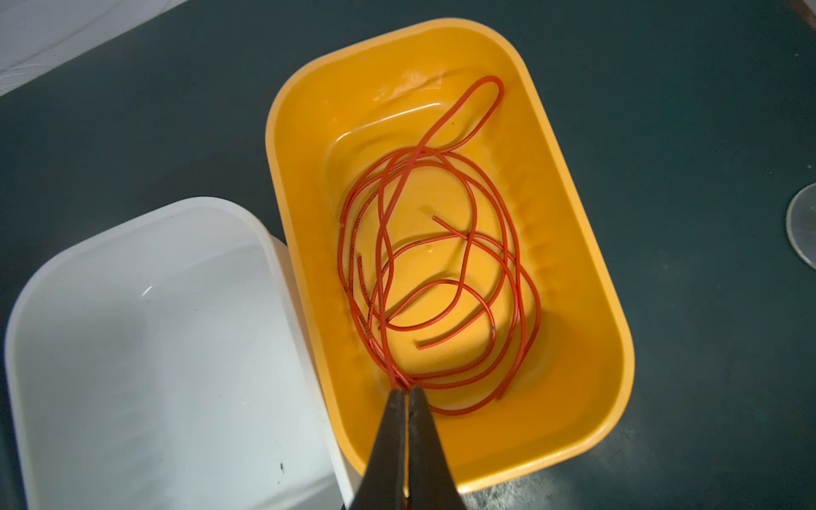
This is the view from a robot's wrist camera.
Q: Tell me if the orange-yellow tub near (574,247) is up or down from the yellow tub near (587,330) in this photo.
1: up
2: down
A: 1
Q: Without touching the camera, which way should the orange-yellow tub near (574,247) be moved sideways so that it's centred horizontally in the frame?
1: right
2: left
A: 2
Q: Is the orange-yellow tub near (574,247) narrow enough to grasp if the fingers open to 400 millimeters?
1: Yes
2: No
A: 1
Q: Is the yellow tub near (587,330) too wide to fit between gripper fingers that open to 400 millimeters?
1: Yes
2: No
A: 2
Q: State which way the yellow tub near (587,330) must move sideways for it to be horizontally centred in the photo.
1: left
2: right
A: 1
